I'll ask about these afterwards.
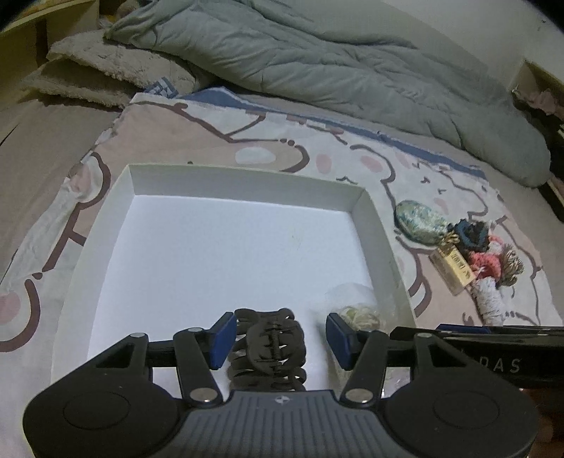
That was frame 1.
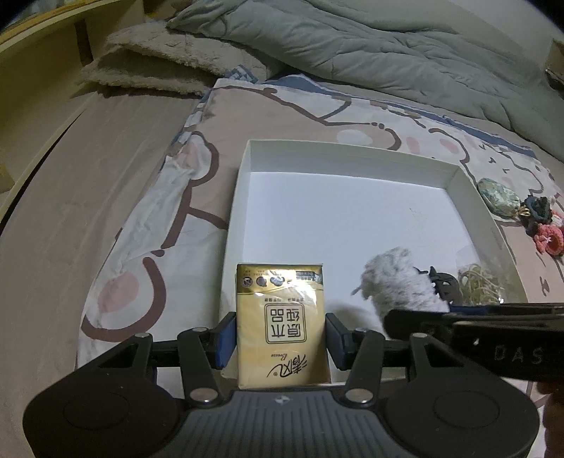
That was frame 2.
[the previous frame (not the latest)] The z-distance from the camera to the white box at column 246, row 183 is 315 mm.
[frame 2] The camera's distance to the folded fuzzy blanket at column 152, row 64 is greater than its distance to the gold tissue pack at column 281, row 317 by 288 mm.
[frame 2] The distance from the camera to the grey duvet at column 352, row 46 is 500 mm.
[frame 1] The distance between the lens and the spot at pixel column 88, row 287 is 199 mm.
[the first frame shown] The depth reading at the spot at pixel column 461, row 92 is 731 mm.
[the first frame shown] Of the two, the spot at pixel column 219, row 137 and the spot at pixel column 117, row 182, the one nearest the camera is the spot at pixel column 117, row 182.
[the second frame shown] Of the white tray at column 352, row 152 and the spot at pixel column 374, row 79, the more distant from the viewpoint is the spot at pixel column 374, row 79.
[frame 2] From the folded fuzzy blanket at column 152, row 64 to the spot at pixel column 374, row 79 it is 549 mm.
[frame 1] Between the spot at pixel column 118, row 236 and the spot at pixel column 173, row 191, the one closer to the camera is the spot at pixel column 118, row 236.
